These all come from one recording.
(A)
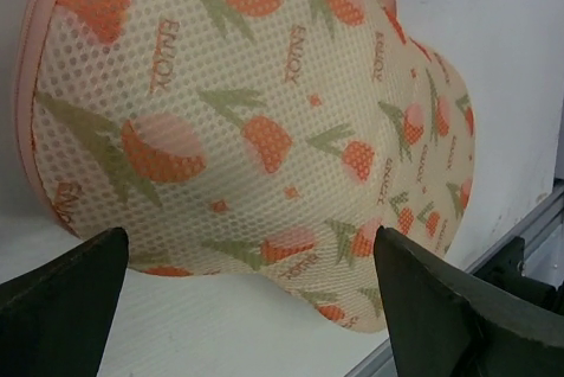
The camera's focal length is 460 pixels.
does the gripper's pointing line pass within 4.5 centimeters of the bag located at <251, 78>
yes
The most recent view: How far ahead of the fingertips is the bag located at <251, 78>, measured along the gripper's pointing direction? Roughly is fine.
5 centimeters
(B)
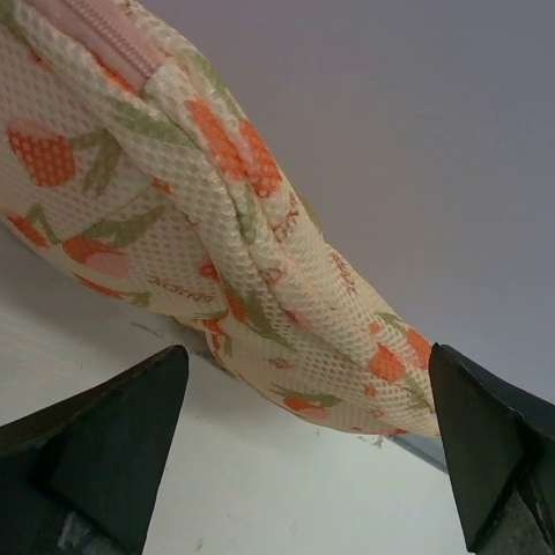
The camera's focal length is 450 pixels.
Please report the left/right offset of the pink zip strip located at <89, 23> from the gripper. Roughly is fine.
left by 5 centimeters
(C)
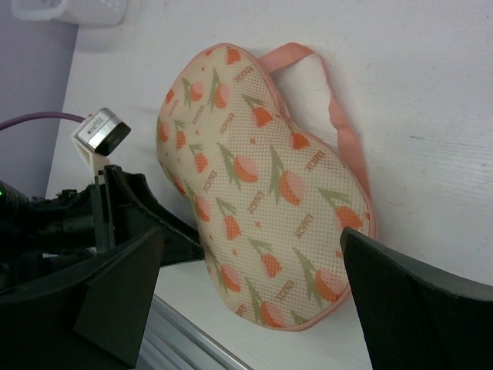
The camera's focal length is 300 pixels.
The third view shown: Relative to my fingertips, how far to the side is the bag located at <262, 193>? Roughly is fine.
right by 1 centimeter
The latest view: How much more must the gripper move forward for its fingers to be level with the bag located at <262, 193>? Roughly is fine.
9 centimeters
